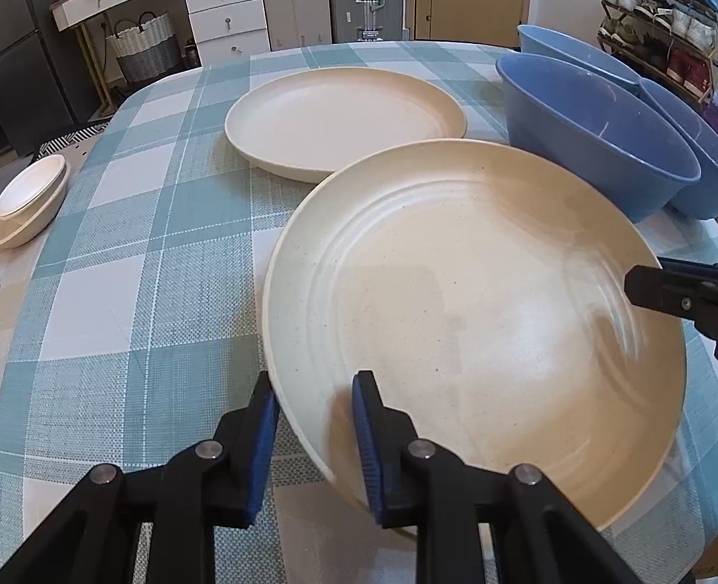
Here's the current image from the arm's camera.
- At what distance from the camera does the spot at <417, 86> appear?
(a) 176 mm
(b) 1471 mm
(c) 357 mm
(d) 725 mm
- c
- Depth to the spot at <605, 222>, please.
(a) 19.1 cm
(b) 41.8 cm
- a
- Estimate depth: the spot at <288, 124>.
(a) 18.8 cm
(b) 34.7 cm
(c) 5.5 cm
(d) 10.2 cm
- b
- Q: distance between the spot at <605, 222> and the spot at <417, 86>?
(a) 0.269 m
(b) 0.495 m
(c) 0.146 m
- a
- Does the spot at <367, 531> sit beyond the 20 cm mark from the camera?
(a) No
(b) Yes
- a
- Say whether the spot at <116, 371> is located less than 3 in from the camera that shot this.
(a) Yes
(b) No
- b
